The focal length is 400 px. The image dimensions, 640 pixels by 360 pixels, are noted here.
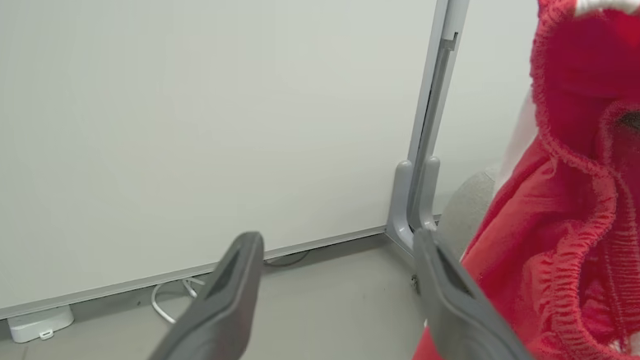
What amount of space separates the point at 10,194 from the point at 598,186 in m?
0.69

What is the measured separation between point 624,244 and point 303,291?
2.331ft

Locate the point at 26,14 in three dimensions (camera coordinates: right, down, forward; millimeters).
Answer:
(-348, -197, 506)

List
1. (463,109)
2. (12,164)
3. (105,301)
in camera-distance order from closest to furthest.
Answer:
1. (12,164)
2. (105,301)
3. (463,109)

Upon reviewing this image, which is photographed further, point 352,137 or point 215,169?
point 352,137

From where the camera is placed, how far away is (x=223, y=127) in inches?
26.20

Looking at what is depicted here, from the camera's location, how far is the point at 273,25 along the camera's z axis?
2.072 feet

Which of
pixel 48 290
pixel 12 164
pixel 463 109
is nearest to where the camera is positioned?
pixel 12 164

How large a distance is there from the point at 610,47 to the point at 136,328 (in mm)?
780

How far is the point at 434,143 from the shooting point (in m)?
0.88

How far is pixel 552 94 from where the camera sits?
15.7cm

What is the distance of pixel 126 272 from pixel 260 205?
25.4 cm

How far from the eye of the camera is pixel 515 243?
0.595 ft

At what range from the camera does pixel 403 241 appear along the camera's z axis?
0.88 m

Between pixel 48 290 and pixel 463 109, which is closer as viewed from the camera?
pixel 48 290

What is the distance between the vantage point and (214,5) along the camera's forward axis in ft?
1.93

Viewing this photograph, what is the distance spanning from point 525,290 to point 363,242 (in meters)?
0.82

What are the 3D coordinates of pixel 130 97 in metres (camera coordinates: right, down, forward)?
(-0.264, -0.115, 0.591)

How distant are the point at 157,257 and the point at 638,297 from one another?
70.3cm

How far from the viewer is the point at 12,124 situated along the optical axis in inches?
21.45

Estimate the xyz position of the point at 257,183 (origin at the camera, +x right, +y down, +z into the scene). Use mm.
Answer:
(-110, 8, 732)

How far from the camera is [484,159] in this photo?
95.6 centimetres
